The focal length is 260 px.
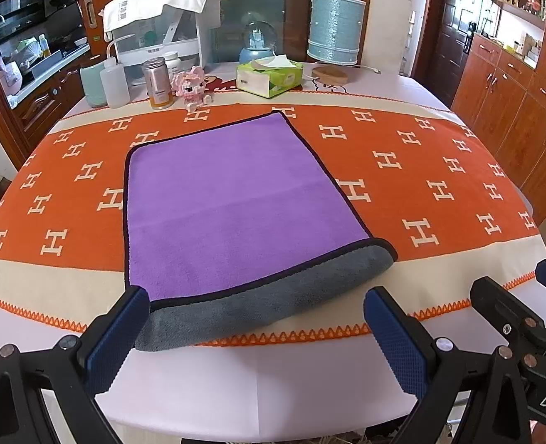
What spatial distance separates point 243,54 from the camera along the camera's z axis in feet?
1.914

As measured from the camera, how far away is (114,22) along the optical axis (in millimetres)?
404

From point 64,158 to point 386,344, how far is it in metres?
0.584

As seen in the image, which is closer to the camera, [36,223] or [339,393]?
[339,393]

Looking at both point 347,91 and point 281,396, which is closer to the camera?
point 281,396

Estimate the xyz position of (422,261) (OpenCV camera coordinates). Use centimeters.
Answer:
(19.2, 5.2, 28.6)

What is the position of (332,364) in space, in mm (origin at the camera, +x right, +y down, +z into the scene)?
(60, 136, 215)

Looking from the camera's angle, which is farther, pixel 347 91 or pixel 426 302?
pixel 347 91

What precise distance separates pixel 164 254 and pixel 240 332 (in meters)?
0.124

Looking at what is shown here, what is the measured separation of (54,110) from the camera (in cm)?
107.7

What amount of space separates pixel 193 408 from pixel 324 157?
0.380 metres

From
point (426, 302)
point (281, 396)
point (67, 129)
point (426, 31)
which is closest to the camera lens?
point (281, 396)

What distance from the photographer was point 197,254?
0.275 metres

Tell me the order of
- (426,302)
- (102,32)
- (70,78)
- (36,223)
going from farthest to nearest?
(70,78), (102,32), (36,223), (426,302)

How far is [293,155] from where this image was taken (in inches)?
15.16

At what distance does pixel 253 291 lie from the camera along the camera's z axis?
9.33 inches

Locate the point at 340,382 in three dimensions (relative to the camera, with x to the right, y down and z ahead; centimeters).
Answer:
(6.7, 15.2, 20.4)

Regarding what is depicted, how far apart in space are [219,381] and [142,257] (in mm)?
161

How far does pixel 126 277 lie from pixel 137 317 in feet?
0.623

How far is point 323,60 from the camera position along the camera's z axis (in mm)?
535

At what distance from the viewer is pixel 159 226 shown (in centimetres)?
29.4

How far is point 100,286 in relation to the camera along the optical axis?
0.242 metres

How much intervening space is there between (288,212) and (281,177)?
2.42 inches
